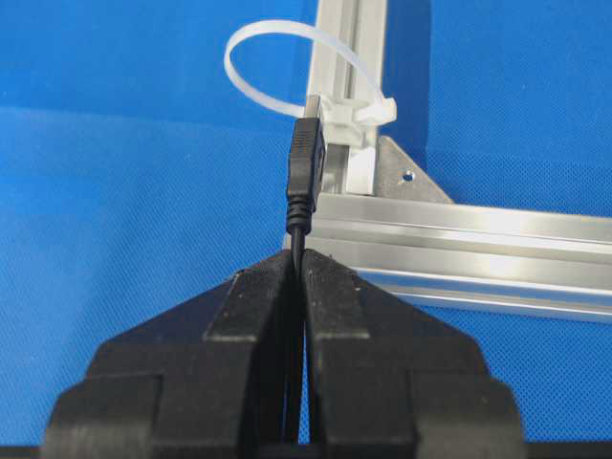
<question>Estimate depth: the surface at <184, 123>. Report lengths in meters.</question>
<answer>~0.273 m</answer>
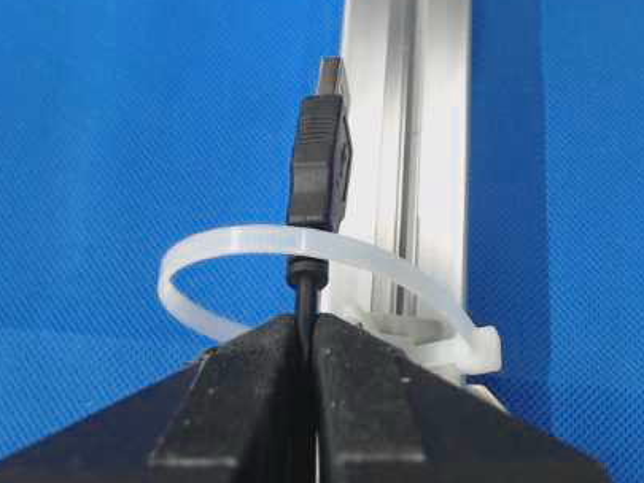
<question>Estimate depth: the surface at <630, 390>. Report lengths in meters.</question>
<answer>~0.226 m</answer>
